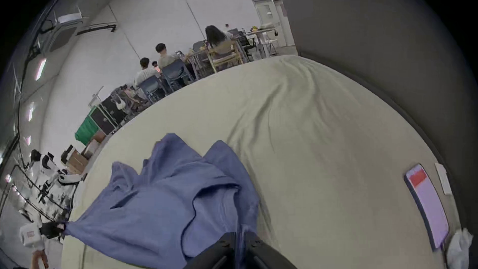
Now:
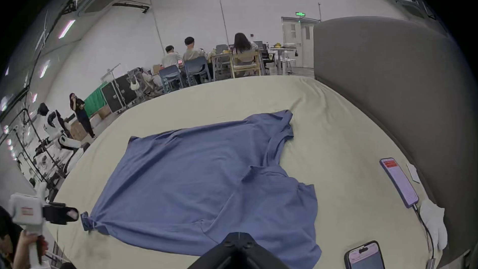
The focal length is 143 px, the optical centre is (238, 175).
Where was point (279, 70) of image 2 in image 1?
[263, 54]
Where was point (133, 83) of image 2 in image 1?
[118, 103]
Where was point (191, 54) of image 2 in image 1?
[166, 60]
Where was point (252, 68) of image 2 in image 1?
[233, 57]
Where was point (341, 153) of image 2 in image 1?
[344, 178]
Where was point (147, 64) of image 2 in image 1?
[130, 79]
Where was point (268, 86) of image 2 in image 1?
[241, 79]
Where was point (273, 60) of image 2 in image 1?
[254, 45]
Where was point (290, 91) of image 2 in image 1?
[267, 79]
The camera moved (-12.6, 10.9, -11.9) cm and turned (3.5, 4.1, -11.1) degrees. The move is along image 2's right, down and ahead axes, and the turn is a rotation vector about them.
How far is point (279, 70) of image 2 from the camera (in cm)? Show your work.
Same point in image 1: (263, 54)
Lens distortion: too large to triangulate
Estimated depth ≈ 301.9 cm
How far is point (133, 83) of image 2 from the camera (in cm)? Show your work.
Same point in image 1: (118, 103)
Lens distortion: too large to triangulate
Estimated depth ≈ 259.0 cm
